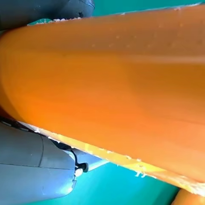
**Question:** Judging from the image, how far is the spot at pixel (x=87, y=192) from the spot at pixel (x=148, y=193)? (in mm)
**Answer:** 143 millimeters

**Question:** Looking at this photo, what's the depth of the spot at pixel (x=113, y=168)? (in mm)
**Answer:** 283 millimeters

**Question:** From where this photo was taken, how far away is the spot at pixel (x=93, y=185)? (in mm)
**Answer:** 265 millimeters

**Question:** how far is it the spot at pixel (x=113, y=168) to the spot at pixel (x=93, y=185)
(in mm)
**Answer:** 40 millimeters

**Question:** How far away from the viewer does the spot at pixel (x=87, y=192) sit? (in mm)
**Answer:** 263 millimeters

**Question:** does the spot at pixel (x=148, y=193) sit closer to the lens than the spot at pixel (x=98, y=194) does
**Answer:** No

